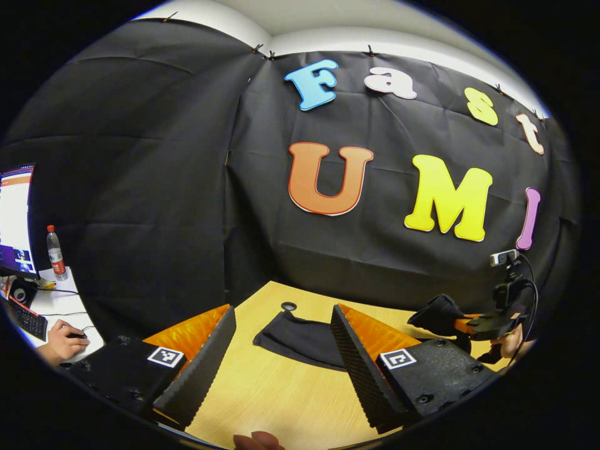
The camera sees the point at (249,206) at a depth of 82.1 centimeters.
The point at (336,248) lies at a distance from the point at (195,127) of about 78.6 centimeters.
Taking depth into account, the point at (399,124) and the point at (310,349) are 91.0 centimeters apart.
